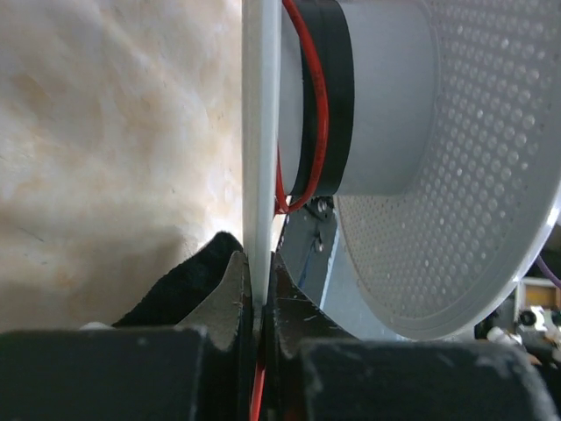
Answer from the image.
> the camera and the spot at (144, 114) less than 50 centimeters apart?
Yes
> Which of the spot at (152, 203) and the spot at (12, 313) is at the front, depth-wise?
The spot at (12, 313)
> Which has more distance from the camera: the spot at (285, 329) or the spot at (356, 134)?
The spot at (356, 134)
